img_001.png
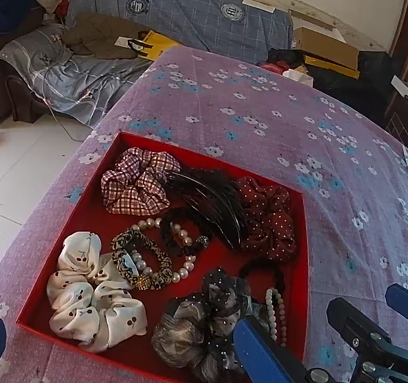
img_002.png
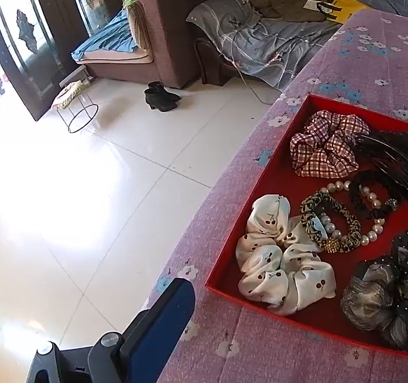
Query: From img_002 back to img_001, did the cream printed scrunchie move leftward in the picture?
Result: yes
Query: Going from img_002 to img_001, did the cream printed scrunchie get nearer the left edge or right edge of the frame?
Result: left edge
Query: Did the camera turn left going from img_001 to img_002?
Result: yes
